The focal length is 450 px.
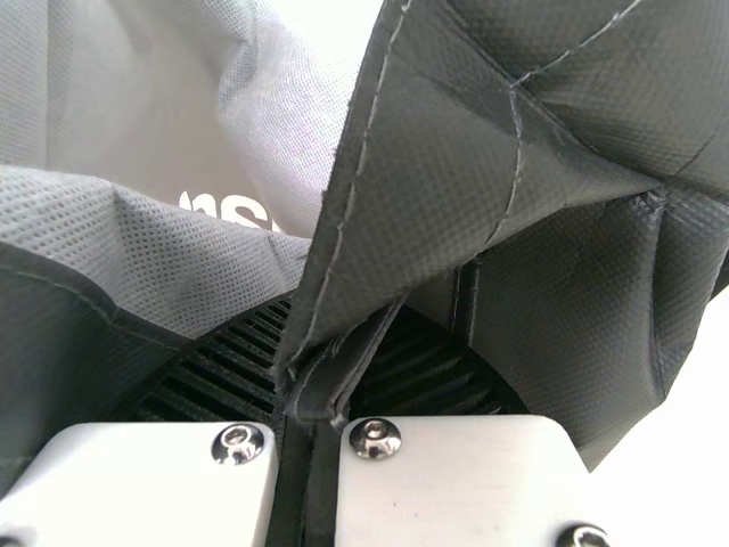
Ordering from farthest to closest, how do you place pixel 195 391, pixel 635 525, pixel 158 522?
pixel 635 525
pixel 195 391
pixel 158 522

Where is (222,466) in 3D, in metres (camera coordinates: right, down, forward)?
(-0.021, 0.028, 0.064)

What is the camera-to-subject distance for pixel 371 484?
2.43 inches

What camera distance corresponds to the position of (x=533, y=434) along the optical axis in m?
0.069

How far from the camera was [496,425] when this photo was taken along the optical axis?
0.230 feet

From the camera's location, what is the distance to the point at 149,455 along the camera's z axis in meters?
0.065

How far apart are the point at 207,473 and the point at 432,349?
49 mm

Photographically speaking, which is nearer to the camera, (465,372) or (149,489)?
(149,489)

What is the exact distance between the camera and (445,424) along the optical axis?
7.0cm

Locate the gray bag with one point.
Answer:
[422,194]

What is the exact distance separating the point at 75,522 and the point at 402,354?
0.059m

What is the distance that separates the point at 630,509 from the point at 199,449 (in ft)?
1.187

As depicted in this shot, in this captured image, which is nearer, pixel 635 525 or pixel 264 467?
pixel 264 467

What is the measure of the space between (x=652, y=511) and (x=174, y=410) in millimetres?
370

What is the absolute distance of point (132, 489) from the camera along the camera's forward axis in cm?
6.1

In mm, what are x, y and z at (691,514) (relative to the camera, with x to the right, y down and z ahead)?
(235, 174, 319)

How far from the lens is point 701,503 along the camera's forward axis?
32.3 centimetres

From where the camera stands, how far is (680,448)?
1.055ft
